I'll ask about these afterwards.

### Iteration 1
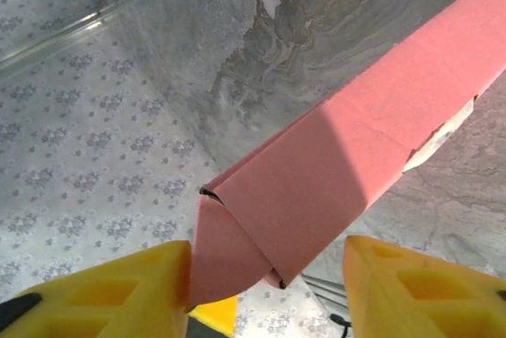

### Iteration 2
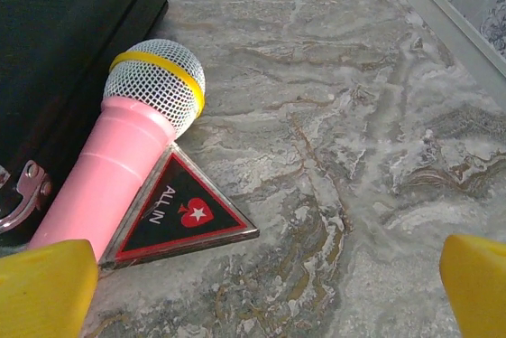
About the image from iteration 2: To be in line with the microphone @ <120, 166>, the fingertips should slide 0.06m left.
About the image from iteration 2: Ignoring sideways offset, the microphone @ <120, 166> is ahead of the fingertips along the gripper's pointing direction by 0.06m.
